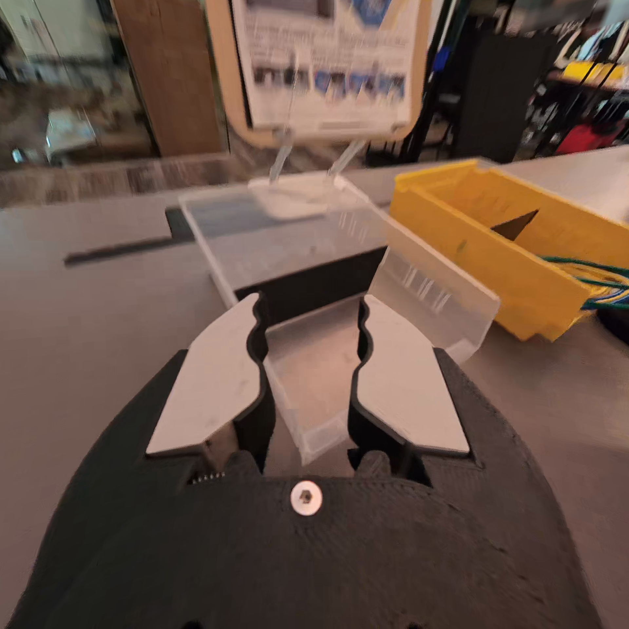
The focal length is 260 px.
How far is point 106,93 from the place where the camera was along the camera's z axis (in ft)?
11.807

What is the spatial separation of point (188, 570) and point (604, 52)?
4198mm

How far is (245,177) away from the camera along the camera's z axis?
7.384 feet

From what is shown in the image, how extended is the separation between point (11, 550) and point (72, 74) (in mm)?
6596

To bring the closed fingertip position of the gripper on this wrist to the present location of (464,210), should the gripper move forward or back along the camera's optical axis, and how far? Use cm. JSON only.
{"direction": "forward", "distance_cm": 38.0}

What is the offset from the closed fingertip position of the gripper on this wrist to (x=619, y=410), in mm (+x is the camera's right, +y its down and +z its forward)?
(336, 115, 146)

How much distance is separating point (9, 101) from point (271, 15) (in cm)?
489.1

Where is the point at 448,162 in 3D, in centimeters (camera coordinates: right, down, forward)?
(40.2, -45.8, 79.2)

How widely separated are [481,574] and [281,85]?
18.59 inches

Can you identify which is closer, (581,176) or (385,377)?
(385,377)

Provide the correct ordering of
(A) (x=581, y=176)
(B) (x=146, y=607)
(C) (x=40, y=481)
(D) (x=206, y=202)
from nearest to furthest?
(B) (x=146, y=607)
(C) (x=40, y=481)
(D) (x=206, y=202)
(A) (x=581, y=176)

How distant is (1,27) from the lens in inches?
130.02

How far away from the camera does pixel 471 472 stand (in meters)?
0.057

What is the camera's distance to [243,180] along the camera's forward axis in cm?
220.4

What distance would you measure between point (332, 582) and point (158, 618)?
2.5 centimetres

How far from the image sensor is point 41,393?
24.5 centimetres

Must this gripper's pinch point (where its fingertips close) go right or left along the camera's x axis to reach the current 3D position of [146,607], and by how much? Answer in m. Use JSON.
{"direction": "left", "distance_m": 0.024}

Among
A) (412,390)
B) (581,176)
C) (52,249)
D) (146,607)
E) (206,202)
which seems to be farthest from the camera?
(581,176)

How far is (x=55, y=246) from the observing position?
14.91 inches

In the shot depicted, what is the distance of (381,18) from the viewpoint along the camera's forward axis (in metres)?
0.376

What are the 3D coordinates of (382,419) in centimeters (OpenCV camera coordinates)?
(1.8, 2.7, 6.8)

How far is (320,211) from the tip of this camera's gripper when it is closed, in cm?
41.5

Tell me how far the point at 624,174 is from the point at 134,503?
1.575m

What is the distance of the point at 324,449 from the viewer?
7.70 inches

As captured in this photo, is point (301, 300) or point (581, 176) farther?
point (581, 176)

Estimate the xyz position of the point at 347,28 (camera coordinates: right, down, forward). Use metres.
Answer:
(0.046, -0.392, 0.362)
